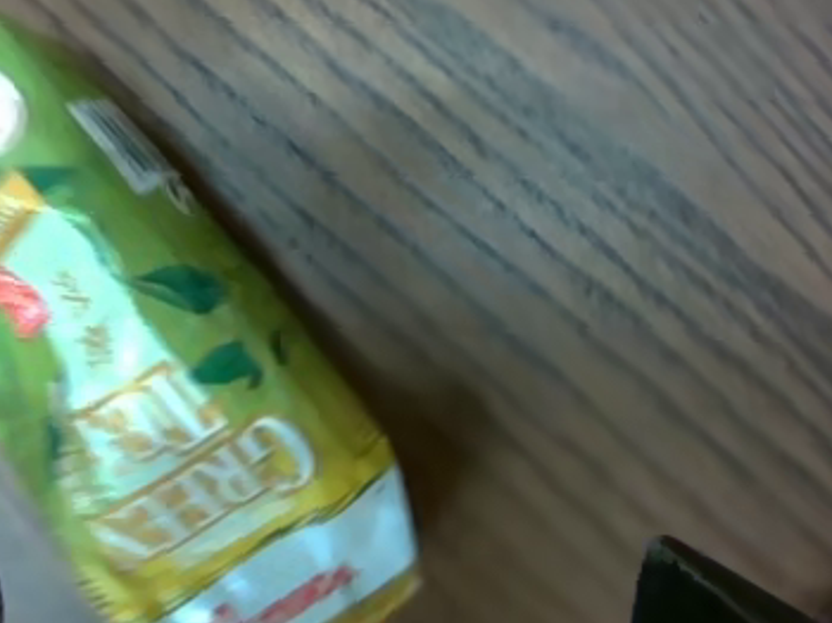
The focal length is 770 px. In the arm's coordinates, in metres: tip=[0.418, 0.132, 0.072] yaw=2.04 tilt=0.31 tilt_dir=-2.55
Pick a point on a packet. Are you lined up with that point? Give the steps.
Packet: at (188, 438)
Spot straight below the gripper: (320, 473)
Offset right in the image ≈ -0.023 m
Offset up in the image ≈ 0.006 m
Image right, in the arm's axes = (cos(yaw), sin(yaw)) = (cos(2.04), sin(2.04)) = (-0.452, 0.892)
Image up, in the arm's axes = (-sin(yaw), cos(yaw)) = (-0.892, -0.452)
Move = offset right · image right + offset up · image up = -0.023 · (-0.452, 0.892) + 0.006 · (-0.892, -0.452) = (0.005, -0.023) m
New position = tip + move = (0.418, 0.132) + (0.005, -0.023) = (0.423, 0.109) m
Length of the move = √(0.005² + (-0.023)²) = 0.024 m
Lined up (within 0.02 m)? 0.024 ≥ 0.02, so no
